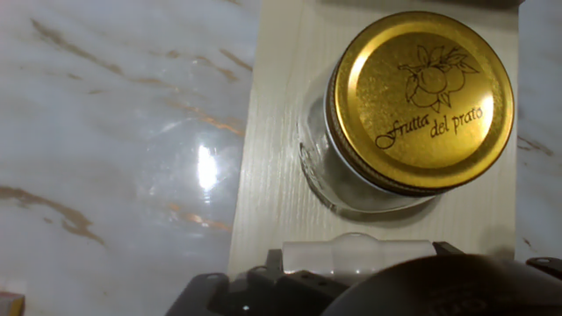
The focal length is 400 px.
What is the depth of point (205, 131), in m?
0.365
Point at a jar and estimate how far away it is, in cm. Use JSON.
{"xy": [407, 117], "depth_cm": 14.7}
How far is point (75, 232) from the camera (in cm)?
34.1
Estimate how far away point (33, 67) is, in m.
0.359
